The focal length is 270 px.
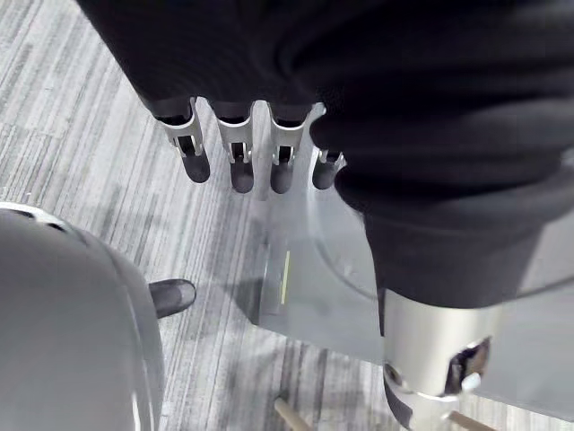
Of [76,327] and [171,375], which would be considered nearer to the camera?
[76,327]

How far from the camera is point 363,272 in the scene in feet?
1.107

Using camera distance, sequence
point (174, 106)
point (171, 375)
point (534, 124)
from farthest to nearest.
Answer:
point (171, 375), point (174, 106), point (534, 124)

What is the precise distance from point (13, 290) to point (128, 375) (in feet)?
0.159

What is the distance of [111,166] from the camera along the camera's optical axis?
0.532 m

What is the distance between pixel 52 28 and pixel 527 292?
2.832 ft

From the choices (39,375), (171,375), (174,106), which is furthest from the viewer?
(171,375)

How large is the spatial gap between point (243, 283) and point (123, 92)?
18.36 inches

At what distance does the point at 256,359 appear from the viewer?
544 mm

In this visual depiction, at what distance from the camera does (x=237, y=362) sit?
53.2 centimetres

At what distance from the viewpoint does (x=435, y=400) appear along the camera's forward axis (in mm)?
92

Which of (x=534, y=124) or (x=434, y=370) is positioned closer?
(x=534, y=124)

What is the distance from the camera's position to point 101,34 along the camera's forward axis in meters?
0.067

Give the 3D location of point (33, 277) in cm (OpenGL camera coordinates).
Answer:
(-8.3, -1.7, -8.6)

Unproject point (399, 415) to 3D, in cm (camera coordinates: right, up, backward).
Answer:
(3.9, -7.1, -10.2)

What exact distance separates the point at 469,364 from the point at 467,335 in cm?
2.8

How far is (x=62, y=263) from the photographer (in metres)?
0.097

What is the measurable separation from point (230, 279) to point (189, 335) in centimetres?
12.5

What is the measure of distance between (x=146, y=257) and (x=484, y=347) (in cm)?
55.4

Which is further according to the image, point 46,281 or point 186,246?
point 186,246

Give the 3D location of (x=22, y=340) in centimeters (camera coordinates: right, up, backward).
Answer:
(-7.6, -3.3, -7.6)

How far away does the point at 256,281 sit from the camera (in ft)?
1.878

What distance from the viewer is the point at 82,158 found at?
0.519 metres
